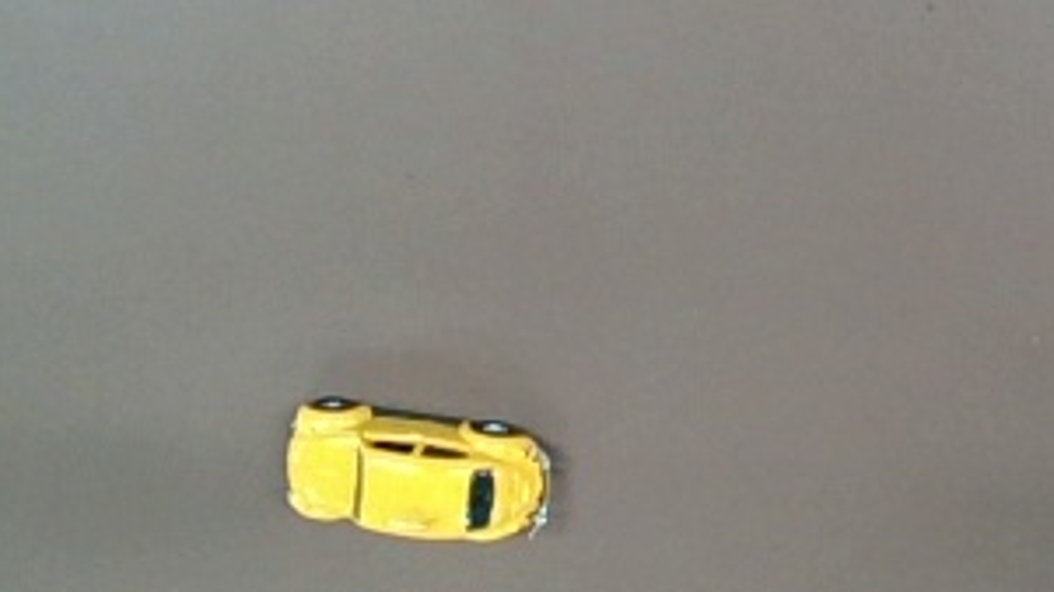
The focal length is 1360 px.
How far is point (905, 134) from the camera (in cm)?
53.3
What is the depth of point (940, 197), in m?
0.537
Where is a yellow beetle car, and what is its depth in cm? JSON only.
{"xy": [397, 474], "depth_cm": 53.2}
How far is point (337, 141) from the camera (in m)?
0.546
